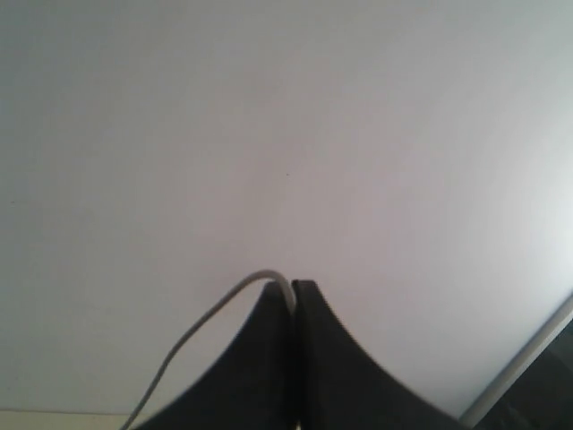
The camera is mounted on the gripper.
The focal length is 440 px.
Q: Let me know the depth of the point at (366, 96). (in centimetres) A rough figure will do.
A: ~66 cm
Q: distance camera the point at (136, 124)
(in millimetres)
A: ~549 mm
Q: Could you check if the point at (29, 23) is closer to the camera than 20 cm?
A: no
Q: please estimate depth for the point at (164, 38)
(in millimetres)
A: ~512 mm
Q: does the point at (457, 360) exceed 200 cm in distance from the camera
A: no
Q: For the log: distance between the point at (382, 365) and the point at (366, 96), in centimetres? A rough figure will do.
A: ~72 cm
